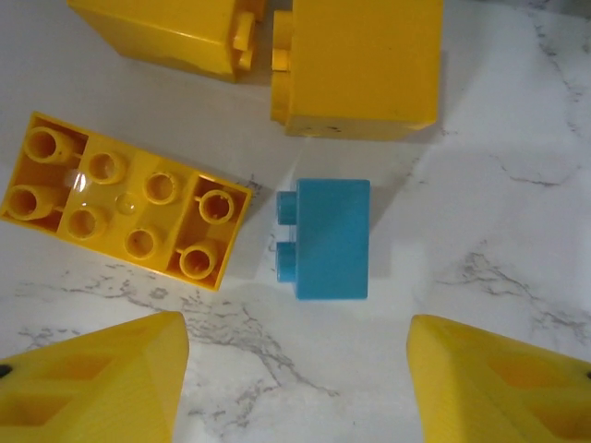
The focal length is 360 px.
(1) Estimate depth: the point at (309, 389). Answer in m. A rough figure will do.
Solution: It's about 0.13 m away.
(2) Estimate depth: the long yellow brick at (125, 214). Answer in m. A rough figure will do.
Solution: It's about 0.10 m away.
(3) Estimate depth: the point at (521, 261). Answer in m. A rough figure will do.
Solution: It's about 0.13 m away.
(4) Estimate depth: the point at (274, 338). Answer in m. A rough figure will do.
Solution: It's about 0.13 m away.
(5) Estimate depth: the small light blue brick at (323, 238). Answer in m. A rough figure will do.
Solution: It's about 0.09 m away.
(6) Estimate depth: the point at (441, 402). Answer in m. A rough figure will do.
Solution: It's about 0.07 m away.
